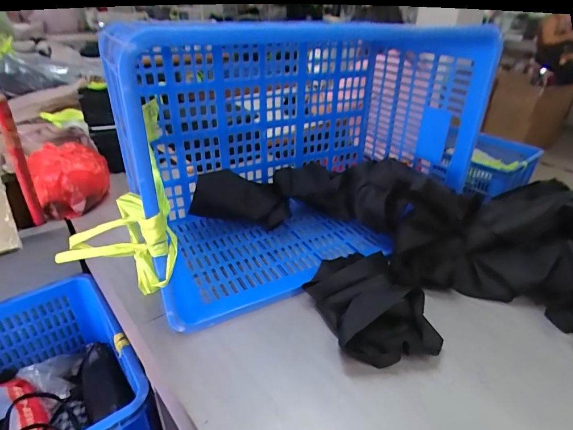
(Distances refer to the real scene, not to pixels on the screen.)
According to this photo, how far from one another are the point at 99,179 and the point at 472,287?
80.7cm

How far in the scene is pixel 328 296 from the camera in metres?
0.598

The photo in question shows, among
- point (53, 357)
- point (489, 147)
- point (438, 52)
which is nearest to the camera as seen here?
point (438, 52)

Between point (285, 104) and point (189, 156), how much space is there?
24.7cm

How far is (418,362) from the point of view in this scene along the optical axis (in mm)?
515

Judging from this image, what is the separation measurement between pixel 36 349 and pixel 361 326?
0.782m

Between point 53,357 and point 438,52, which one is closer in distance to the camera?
point 438,52

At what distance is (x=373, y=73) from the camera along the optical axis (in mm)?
867

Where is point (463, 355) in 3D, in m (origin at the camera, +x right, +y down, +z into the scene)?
(0.259, 0.206, 0.531)

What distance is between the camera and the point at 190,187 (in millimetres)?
752

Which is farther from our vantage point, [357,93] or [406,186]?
[357,93]

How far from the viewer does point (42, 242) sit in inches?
29.76

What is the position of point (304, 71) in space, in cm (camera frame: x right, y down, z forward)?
(4.1, -31.4, 79.5)

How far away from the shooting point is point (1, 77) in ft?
4.566

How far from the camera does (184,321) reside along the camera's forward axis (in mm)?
547

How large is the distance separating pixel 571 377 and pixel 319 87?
69.4 centimetres

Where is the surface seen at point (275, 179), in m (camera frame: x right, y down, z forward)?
(-0.023, -0.077, 0.784)

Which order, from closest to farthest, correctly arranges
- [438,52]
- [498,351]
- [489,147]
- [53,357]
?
[498,351]
[438,52]
[53,357]
[489,147]

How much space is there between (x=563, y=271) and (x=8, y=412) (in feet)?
3.510

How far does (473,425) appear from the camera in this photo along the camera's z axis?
1.456ft

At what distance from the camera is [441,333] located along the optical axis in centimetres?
55.4

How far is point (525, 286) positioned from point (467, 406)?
0.265 m

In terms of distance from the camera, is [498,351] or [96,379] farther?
[96,379]
